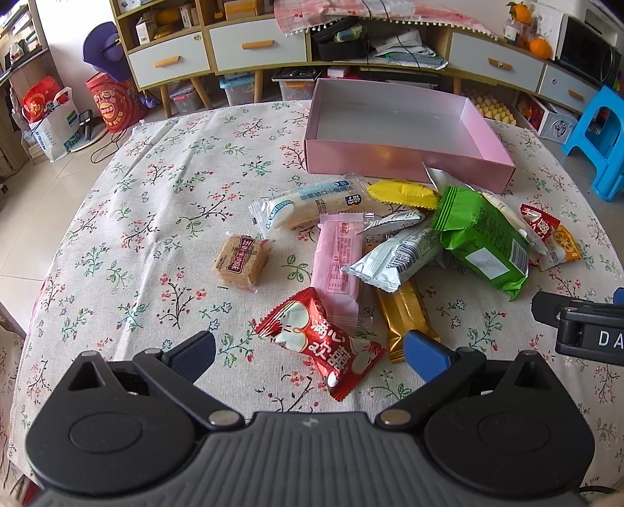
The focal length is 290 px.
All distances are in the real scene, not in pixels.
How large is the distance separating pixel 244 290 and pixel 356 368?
0.112 m

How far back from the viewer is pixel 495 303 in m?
0.221

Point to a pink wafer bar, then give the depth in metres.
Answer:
(339, 261), 0.219 metres

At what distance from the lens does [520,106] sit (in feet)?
3.563

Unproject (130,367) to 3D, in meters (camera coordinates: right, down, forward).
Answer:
(-0.062, 0.038, 0.080)

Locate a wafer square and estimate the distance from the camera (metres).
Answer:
(241, 261), 0.232 metres

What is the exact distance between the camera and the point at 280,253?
259mm

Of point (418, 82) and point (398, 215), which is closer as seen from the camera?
point (398, 215)

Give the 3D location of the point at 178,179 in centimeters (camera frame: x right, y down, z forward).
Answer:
(-16.6, -9.4, 32.9)

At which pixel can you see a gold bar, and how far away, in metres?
(406, 316), 0.206 metres

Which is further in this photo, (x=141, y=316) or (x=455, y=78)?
(x=455, y=78)

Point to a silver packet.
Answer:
(394,259)

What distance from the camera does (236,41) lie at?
2.805ft

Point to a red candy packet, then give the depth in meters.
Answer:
[323,341], 0.183 meters

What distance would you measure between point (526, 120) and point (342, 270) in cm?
154.2

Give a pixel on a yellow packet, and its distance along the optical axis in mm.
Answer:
(404, 193), 224 mm

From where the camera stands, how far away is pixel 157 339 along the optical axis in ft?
0.703

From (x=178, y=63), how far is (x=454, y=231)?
1.225 metres

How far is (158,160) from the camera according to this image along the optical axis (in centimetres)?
37.1

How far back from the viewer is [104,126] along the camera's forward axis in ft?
3.881

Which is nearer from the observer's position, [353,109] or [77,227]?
[77,227]

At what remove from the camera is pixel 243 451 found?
0.047m

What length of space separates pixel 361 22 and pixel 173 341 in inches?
47.70
